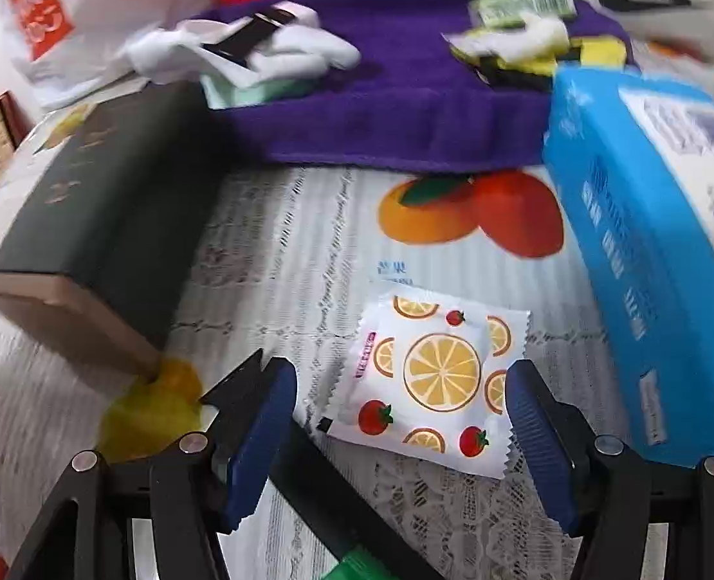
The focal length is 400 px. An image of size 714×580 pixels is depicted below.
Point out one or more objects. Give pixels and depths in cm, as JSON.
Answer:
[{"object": "citrus sachet", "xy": [435, 383], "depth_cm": 13.2}]

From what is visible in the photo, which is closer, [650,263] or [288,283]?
[650,263]

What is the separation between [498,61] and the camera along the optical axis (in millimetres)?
182

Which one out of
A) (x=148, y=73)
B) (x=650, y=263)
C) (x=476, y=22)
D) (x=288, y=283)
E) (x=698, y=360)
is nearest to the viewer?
(x=698, y=360)

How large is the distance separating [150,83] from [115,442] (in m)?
0.219

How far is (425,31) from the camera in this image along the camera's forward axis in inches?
10.48

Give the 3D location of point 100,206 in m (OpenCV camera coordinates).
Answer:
(-0.092, -0.028, 0.117)

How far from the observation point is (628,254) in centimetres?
10.5

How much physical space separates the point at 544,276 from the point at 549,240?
1.9 cm

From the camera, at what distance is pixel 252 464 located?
78 mm

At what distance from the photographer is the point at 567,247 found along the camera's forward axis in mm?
152

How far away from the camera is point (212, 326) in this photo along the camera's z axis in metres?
0.158

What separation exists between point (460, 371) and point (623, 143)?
97 millimetres

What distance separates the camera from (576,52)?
0.612 feet

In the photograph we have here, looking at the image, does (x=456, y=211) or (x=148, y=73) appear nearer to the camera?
(x=456, y=211)

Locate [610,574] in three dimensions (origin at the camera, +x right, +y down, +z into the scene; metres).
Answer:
(0.036, 0.044, 0.038)

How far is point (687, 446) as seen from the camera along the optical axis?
0.072 meters

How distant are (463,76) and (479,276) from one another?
0.487 ft
